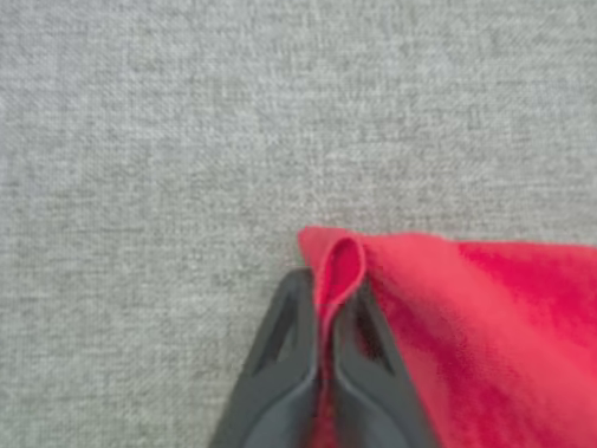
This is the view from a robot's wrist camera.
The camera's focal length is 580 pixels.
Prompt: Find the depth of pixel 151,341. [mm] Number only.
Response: 93

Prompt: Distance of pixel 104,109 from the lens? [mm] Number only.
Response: 104

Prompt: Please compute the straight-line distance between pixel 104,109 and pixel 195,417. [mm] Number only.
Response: 56

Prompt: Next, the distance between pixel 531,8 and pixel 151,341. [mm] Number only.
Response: 93

